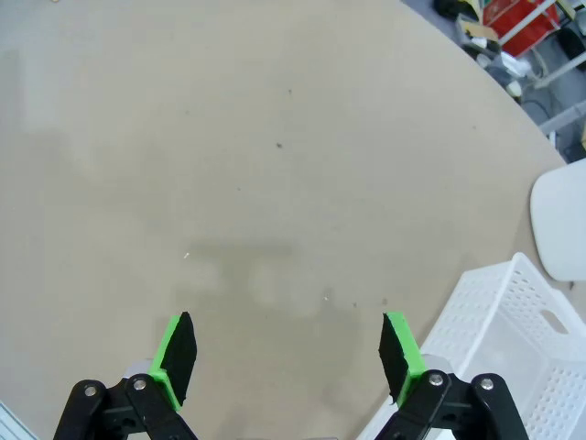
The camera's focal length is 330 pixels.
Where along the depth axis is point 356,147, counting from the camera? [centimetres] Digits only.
27.7

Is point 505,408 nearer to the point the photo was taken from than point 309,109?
yep

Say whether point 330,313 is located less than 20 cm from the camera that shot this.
nope

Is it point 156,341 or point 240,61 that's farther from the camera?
point 240,61

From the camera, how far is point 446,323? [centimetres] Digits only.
25.0

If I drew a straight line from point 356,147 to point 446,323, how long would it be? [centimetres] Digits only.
16.9

